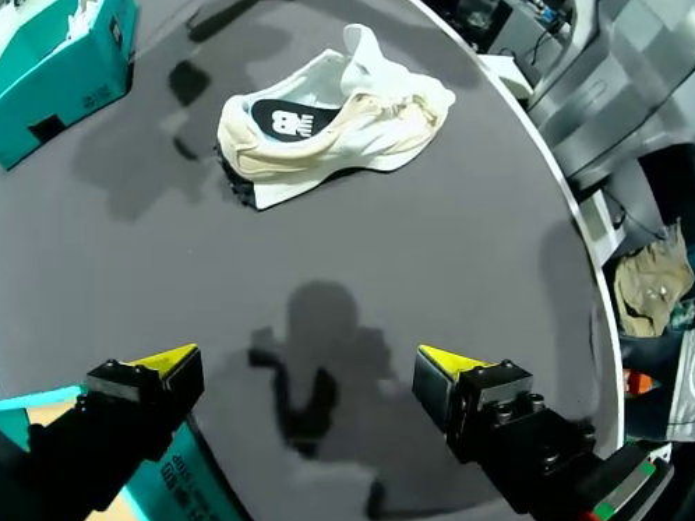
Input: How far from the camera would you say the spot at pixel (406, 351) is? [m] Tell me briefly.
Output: 0.29 m, roughly.
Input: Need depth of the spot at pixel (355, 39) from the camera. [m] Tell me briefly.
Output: Roughly 0.20 m.
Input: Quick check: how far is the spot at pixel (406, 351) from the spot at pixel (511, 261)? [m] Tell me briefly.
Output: About 0.18 m.
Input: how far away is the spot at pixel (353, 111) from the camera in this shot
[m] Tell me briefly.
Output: It's about 0.23 m away.
